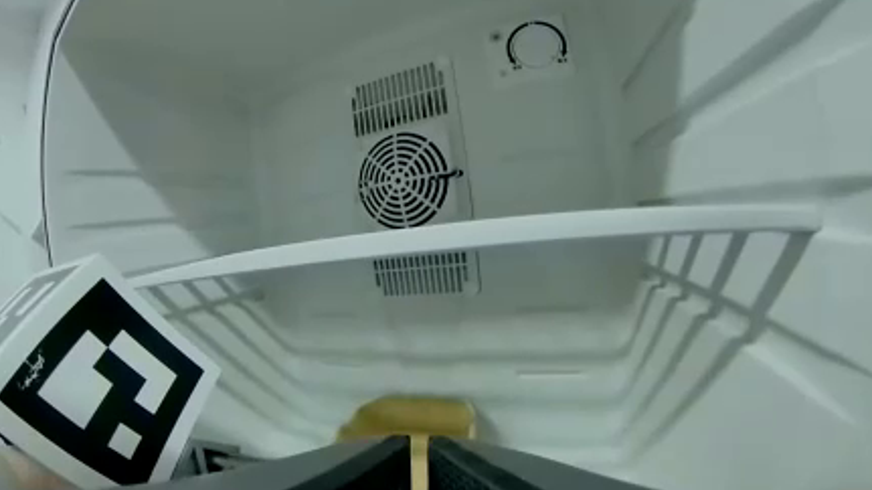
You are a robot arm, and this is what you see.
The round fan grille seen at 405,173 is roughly 3.3 in across.
